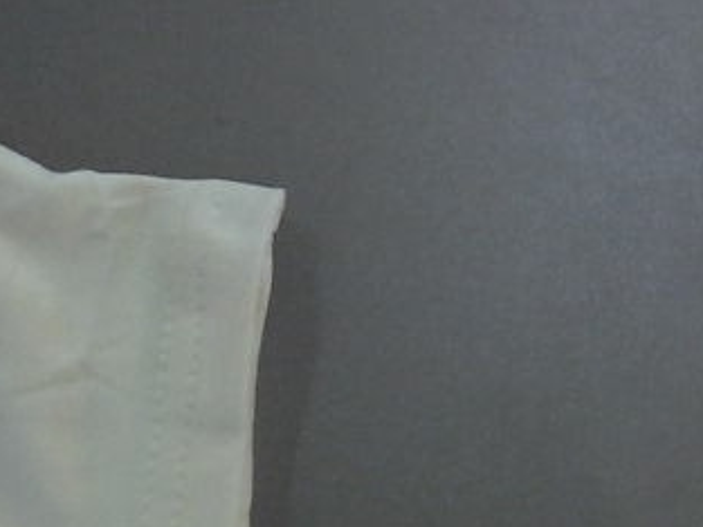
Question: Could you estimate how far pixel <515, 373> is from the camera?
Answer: Roughly 216 millimetres

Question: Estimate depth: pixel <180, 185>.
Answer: Roughly 217 millimetres

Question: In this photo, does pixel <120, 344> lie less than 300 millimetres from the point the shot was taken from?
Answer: Yes

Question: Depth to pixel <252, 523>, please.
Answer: Roughly 201 millimetres

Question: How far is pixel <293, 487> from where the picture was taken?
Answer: Roughly 204 millimetres

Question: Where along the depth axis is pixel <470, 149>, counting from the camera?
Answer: Roughly 231 millimetres

